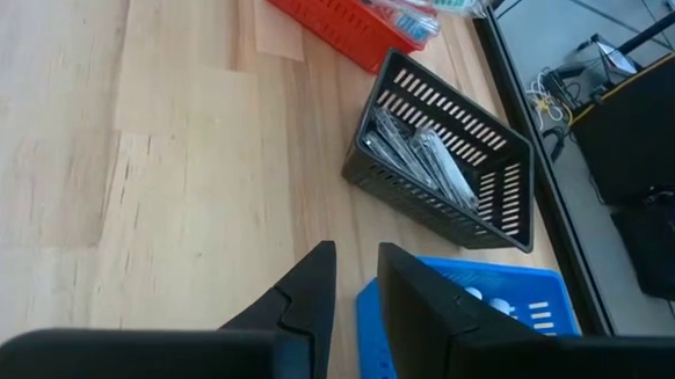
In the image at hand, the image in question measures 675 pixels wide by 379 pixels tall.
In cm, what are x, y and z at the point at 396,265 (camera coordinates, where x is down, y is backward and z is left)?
(1.8, -8.9, -1.4)

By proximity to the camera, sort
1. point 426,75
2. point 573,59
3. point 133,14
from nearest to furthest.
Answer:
point 133,14 < point 426,75 < point 573,59

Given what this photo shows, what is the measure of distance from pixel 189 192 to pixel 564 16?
11.846 ft

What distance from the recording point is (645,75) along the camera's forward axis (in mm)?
1833

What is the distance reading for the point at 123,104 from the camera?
0.230m

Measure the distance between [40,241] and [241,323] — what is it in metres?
0.180

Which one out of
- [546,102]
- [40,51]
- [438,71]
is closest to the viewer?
[40,51]

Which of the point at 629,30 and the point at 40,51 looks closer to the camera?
the point at 40,51

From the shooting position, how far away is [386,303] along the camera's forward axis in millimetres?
97

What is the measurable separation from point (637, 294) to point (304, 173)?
232.1 cm

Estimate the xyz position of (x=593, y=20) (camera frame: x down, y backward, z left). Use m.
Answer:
(-1.440, -3.240, -2.175)

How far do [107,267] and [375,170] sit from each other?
0.167 m

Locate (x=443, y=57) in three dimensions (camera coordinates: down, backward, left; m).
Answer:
(-0.146, -0.421, -0.118)

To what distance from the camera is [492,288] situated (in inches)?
10.46

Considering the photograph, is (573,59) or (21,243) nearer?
(21,243)

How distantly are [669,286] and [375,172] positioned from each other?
234.6 cm

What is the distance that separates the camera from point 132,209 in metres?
0.208

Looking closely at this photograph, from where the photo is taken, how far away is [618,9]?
3558mm

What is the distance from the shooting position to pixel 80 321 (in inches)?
6.94

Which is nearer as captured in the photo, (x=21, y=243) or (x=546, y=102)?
(x=21, y=243)

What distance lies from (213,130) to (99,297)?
12.1cm

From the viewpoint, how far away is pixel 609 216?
209.6 centimetres

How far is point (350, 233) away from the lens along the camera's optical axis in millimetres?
269
